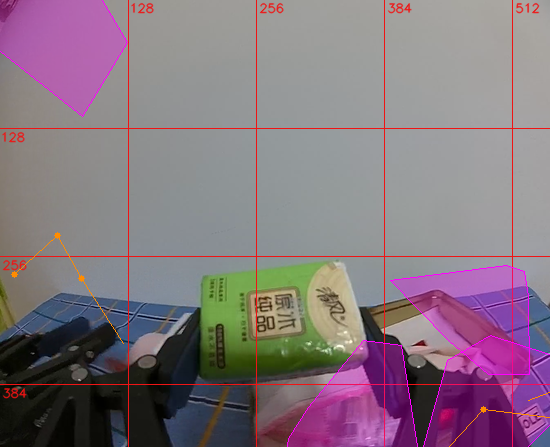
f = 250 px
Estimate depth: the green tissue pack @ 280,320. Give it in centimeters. About 8.8 cm
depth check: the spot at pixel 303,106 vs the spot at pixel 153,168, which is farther The spot at pixel 153,168
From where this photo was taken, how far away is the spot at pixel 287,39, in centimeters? About 29.9 cm
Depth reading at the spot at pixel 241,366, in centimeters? About 7.8 cm
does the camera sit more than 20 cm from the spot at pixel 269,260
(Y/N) Y
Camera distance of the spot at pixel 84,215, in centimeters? About 43.5 cm
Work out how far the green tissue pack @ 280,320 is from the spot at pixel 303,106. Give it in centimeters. About 31.3 cm
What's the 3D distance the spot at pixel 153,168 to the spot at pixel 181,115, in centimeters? About 10.1 cm
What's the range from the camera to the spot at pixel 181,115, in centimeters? About 35.6 cm
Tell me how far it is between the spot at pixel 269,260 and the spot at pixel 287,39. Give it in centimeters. About 34.5 cm
